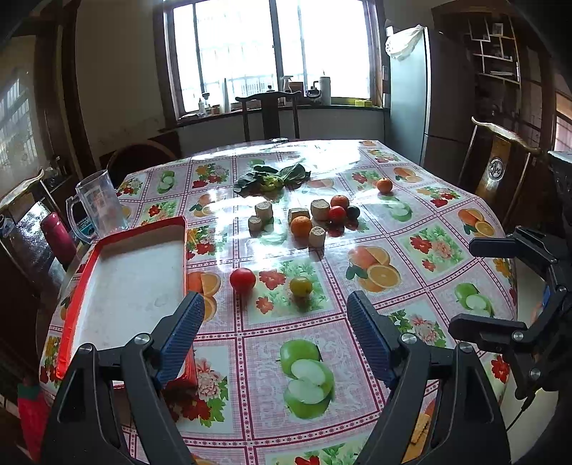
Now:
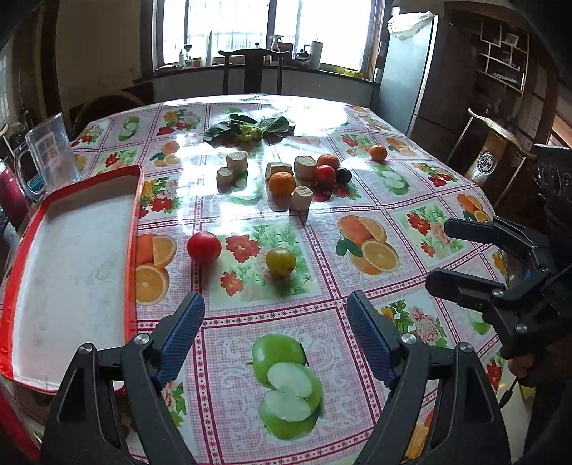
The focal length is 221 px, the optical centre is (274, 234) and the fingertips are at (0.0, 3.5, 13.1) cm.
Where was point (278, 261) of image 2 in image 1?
[298, 286]
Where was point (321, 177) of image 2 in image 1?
[333, 217]
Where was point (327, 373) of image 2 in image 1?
[337, 366]
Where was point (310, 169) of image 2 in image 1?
[324, 211]
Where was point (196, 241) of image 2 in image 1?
[236, 276]
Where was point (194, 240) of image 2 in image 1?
[235, 275]
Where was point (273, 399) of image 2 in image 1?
[295, 386]
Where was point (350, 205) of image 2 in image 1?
[359, 237]
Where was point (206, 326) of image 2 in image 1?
[245, 336]
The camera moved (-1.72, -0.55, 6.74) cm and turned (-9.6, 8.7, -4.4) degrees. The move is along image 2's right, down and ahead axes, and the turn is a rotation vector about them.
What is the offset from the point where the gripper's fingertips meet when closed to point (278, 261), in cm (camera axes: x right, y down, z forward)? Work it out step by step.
In image 1: (298, 286)
Lens distortion: small
With the camera's turn undone = (298, 286) rotated by (9.6, -8.7, 4.4) degrees = (262, 248)
Shift in x = 262 - 278 = -16 px
Pixels from centre = 262 - 274 = -12 px
Depth = (focal length * move right - pixels from centre * move ahead) / shift = (221 * (-1.72) - (-12) * 6.74) / (-16) = (-380.12 - (-80.88)) / (-16) = -299.24 / (-16) = 18.7 cm
Right of the camera = (x - centre x) * depth / focal length = (278 - 274) * 18.7 / 221 = 0.3 cm
Down from the camera = (y - centre y) * depth / focal length = (261 - 234) * 18.7 / 221 = 2.3 cm
Offset = (right, down, depth) - fingertips = (0.3, 2.3, 18.7) - (0.0, 3.5, 13.1) = (0.3, -1.2, 5.6) cm
Between the fingers? no
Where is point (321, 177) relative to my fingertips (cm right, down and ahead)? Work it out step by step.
In image 1: (333, 217)
Lens distortion: small
With the camera's turn undone = (333, 217) rotated by (9.6, -8.7, 4.4) degrees = (302, 183)
Shift in x = 302 - 321 = -19 px
Pixels from centre = 302 - 274 = 28 px
Depth = (focal length * move right - pixels from centre * move ahead) / shift = (221 * (-1.72) - 28 * 6.74) / (-19) = (-380.12 - 188.72) / (-19) = -568.84 / (-19) = 29.9 cm
Right of the camera ≈ 6.6 cm
Down from the camera ≈ -8.0 cm
Offset = (right, down, depth) - fingertips = (6.6, -8.0, 29.9) - (0.0, 3.5, 13.1) = (6.6, -11.5, 16.8) cm
Between the fingers? no
